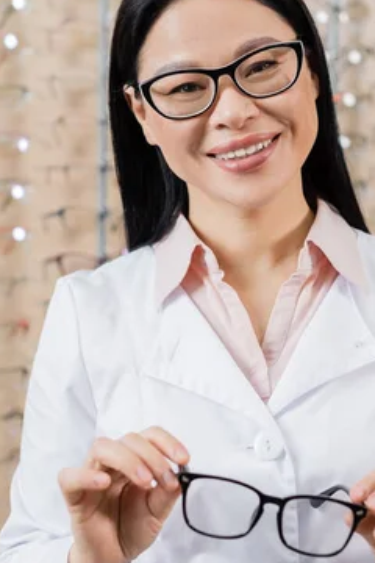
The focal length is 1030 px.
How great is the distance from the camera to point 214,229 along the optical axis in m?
1.05

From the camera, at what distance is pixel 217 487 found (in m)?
0.98

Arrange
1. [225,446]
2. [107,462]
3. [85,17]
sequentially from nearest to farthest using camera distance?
[107,462], [225,446], [85,17]

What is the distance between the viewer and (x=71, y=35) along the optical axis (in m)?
2.18

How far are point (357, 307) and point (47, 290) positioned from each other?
130cm

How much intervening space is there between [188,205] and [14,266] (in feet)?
3.83

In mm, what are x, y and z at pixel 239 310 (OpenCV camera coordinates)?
(52, 29, 1026)

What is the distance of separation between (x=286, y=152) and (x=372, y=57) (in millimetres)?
1484

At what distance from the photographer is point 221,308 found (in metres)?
1.05

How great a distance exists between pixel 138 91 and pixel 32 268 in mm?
1257

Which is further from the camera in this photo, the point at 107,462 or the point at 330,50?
the point at 330,50

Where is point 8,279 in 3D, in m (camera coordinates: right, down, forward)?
(-0.38, -0.01, 2.21)

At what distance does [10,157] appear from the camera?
2187 millimetres

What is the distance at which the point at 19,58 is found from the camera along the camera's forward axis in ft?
7.11

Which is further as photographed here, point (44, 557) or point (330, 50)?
point (330, 50)

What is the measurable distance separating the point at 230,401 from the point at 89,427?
0.48 ft

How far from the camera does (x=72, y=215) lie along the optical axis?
2224 mm

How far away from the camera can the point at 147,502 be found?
2.90 ft

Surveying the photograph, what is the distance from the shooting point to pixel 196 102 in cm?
95

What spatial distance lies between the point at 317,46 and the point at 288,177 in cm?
17

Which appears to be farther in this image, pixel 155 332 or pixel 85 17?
pixel 85 17

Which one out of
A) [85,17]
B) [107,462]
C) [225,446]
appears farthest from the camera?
[85,17]

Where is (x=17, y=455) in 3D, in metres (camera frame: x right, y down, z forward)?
(-0.36, 0.37, 2.23)
